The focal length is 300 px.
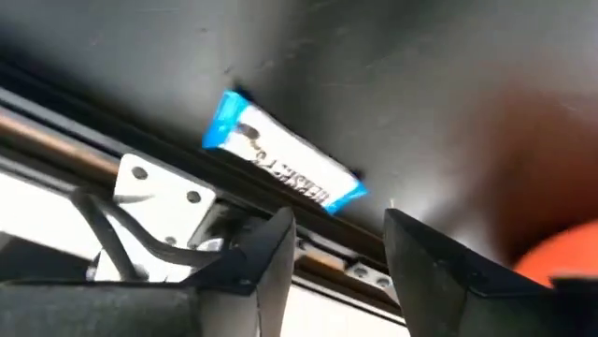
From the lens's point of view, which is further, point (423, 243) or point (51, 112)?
point (51, 112)

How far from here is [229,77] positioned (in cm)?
13.5

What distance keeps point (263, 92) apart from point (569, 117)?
0.452 ft

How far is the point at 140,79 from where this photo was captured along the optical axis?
0.459 feet

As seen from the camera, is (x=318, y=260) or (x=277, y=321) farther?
(x=318, y=260)

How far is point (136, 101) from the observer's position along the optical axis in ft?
0.485

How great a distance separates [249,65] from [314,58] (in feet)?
0.093

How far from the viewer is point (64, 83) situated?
14.4cm

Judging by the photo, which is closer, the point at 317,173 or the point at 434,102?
the point at 434,102

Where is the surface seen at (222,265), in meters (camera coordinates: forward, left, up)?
(0.065, 0.017, -0.020)

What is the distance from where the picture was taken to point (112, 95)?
146mm

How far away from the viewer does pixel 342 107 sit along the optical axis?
140 millimetres

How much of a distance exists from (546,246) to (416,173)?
0.325 ft

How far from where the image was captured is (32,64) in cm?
13.8

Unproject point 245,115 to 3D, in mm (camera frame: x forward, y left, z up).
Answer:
(141, 26, 26)

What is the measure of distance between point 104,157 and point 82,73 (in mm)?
41

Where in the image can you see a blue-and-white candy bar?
[283, 164]

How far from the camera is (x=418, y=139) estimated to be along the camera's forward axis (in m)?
0.149
